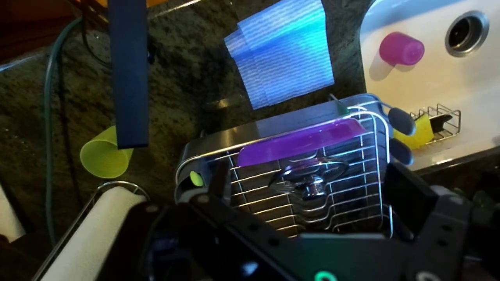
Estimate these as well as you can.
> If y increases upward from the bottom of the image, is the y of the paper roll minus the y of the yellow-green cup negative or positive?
Negative.
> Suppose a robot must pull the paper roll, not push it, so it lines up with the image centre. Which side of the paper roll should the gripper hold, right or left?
Right.
